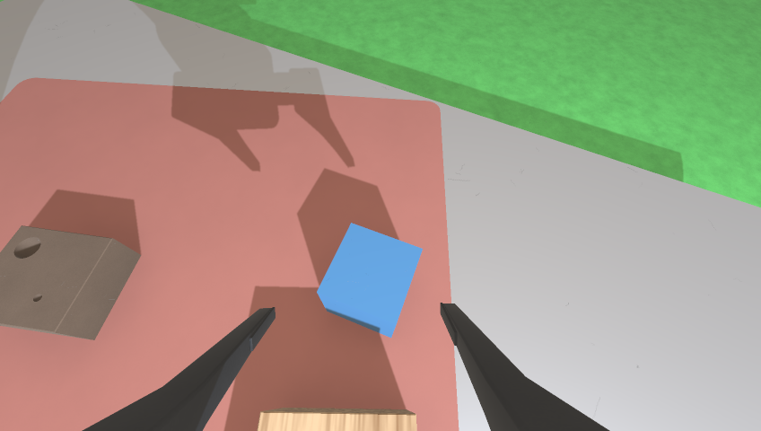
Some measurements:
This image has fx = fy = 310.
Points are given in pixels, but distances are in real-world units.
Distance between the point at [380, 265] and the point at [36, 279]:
23 cm
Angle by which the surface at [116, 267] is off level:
90°
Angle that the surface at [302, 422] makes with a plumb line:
90°
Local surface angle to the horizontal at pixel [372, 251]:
0°
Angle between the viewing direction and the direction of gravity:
30°
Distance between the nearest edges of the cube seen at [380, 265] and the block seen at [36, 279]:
16 cm
